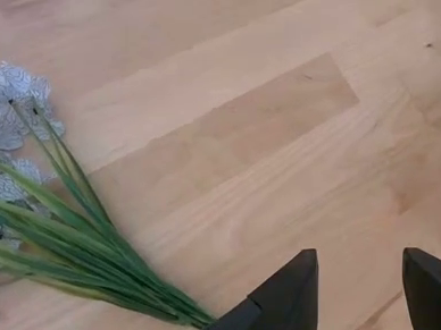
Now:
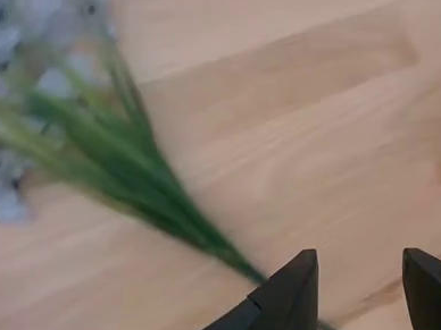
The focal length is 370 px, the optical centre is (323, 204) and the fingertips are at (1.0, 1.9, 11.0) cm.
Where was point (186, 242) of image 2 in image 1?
[156, 318]
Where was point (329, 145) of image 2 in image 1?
[287, 194]
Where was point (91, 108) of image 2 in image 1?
[43, 205]
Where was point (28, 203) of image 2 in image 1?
out of view
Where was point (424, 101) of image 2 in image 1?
[371, 137]
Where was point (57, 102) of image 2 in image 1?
[8, 206]
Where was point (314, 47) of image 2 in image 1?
[258, 104]
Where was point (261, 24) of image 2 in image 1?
[204, 94]
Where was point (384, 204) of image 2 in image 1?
[351, 241]
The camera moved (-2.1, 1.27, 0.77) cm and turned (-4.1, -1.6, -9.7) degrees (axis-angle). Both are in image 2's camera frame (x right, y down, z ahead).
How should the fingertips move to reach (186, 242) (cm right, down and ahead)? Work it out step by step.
Same point in image 1: (156, 318)
Lens distortion: small
Corrected for the turn = (156, 318) rotated by (4.1, 1.6, 9.7) degrees = (157, 261)
Disparity in x = 157 - 186 = -29 px
Pixels from centre = 157 - 323 = -166 px
Depth = (focal length * move right - pixels from centre * move ahead) / disparity = (370 * (-2.1) - (-166) * 0.77) / (-29) = (-777 - (-127.82)) / (-29) = -649.18 / (-29) = 22.4 cm
Right of the camera = (x - centre x) * depth / focal length = (186 - 323) * 22.4 / 370 = -8.3 cm
Down from the camera = (y - centre y) * depth / focal length = (242 - 204) * 22.4 / 370 = 2.3 cm
Offset = (right, down, depth) - fingertips = (-8.3, 2.3, 22.4) - (1.0, 1.9, 11.0) = (-9.3, 0.4, 11.4) cm
Between the fingers? no
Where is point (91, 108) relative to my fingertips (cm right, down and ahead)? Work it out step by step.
Same point in image 1: (43, 205)
Lens distortion: small
Corrected for the turn = (43, 205) rotated by (4.1, 1.6, 9.7) degrees = (63, 133)
Disparity in x = 63 - 91 = -28 px
Pixels from centre = 63 - 323 = -260 px
Depth = (focal length * move right - pixels from centre * move ahead) / disparity = (370 * (-2.1) - (-260) * 0.77) / (-28) = (-777 - (-200.2)) / (-28) = -576.8 / (-28) = 20.6 cm
Right of the camera ~ -13.1 cm
Down from the camera ~ -5.4 cm
Offset = (right, down, depth) - fingertips = (-13.1, -5.4, 20.6) - (1.0, 1.9, 11.0) = (-14.1, -7.3, 9.6) cm
Between the fingers? no
